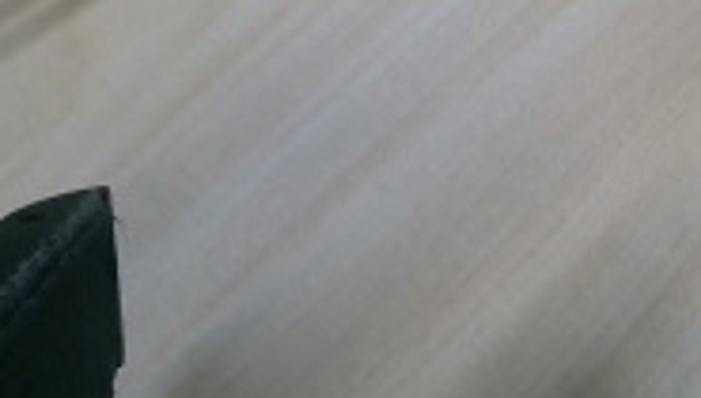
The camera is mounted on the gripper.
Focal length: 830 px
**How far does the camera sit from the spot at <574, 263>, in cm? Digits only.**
12.8

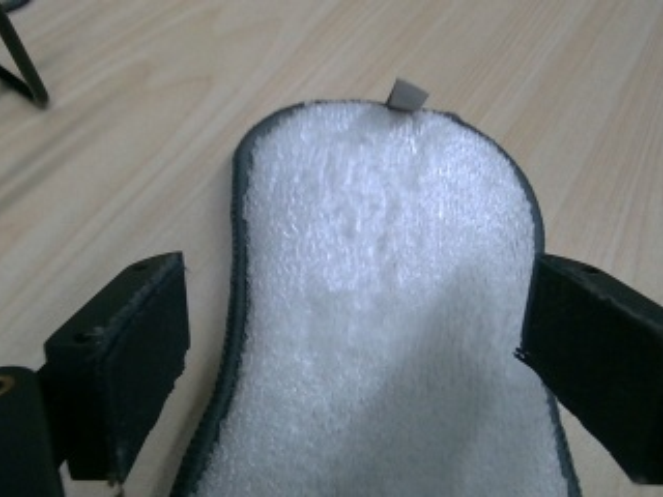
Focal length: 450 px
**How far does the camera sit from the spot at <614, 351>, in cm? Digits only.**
7.2

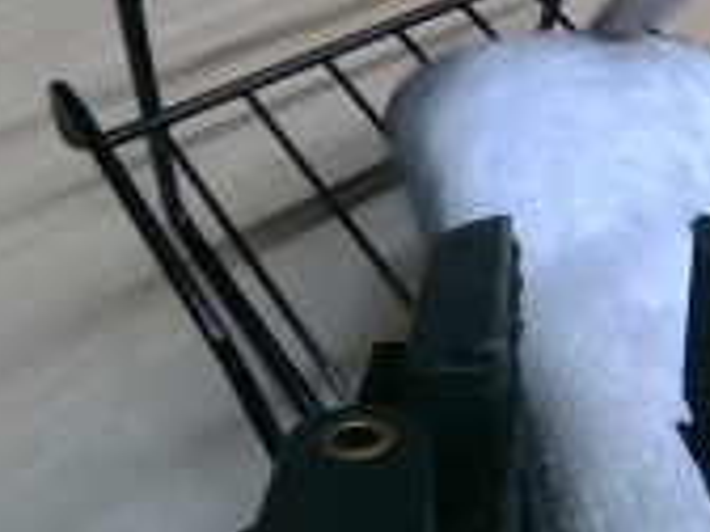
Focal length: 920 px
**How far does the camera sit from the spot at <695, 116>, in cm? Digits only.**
15.2

